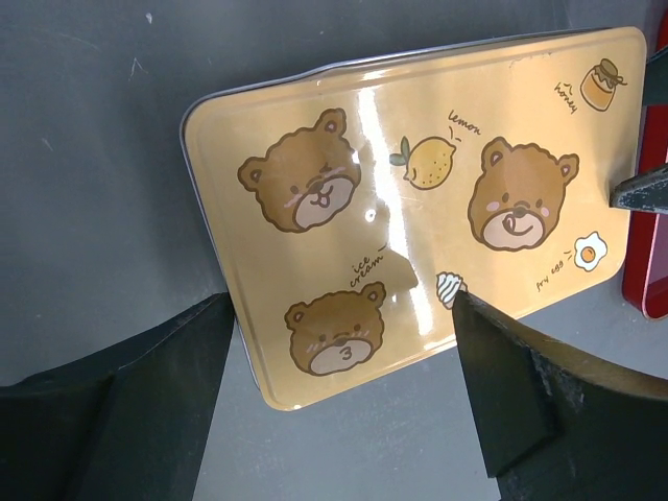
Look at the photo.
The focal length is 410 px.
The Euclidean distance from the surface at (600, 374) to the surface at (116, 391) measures 3.5 inches.
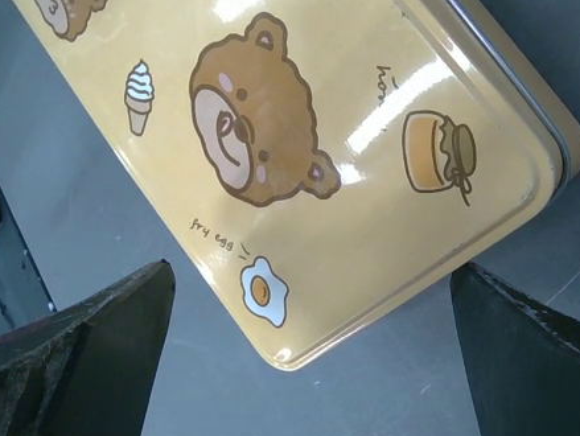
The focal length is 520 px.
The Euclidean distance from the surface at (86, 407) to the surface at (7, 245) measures 13.7 inches.
